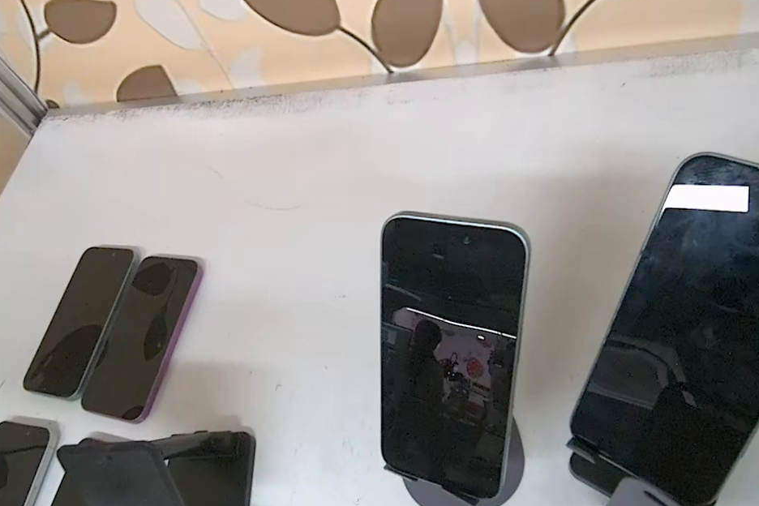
**Question:** To tow the black phone stand located at (168, 493) toward the nearer side edge of the picture, do you pull it right?
**Answer:** No

**Question:** Would the purple phone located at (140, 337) get closer to the centre if the camera's view shifted right?
**Answer:** No

**Question:** In photo terms, if a rope tied to the purple phone is pulled rightwards, does the purple phone move away from the centre or toward the centre?
**Answer:** Toward the centre

